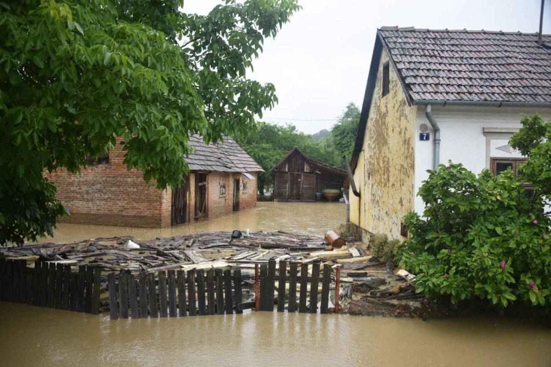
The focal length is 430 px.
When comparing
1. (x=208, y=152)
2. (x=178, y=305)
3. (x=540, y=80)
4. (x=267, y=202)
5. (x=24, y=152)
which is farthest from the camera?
(x=267, y=202)

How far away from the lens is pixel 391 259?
1047 centimetres

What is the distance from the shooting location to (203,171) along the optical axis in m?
21.0

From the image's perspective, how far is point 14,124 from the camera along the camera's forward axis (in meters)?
4.41

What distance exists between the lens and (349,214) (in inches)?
678

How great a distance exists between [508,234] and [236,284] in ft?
13.9

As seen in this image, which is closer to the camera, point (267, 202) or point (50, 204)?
point (50, 204)

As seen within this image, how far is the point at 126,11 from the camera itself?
7.30 meters

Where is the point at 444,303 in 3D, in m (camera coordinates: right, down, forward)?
(2.89, 2.05, 7.43)

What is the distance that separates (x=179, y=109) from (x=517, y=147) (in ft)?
20.2

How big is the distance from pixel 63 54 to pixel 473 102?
8133 millimetres

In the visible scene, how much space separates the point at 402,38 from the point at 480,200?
20.8 feet

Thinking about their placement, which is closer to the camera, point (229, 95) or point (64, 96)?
point (64, 96)

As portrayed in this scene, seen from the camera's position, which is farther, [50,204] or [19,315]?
[50,204]

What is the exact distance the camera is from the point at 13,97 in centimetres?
476

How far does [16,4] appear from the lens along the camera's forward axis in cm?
474

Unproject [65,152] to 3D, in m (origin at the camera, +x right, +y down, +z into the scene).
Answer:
(-2.98, -0.45, 6.16)

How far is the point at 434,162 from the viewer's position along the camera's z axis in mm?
9547

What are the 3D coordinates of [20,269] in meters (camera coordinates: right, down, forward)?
(-4.41, 1.49, 7.50)

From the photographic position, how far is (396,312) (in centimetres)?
737

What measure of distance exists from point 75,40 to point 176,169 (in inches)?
86.8

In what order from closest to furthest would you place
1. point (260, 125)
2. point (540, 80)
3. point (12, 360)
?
point (12, 360)
point (260, 125)
point (540, 80)

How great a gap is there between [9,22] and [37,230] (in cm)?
454
